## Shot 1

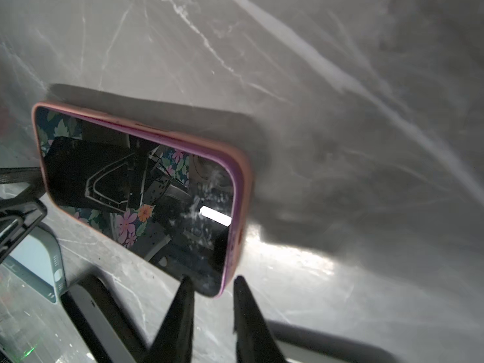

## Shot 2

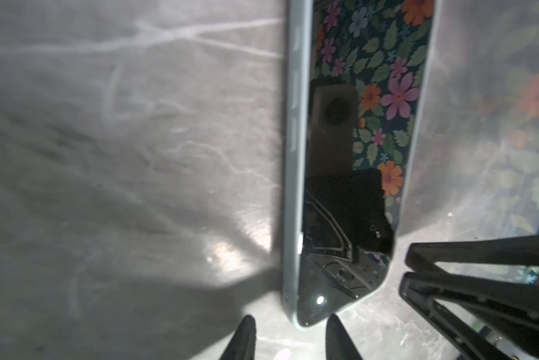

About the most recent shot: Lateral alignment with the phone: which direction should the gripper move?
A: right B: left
A: right
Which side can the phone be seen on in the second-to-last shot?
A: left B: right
A: left
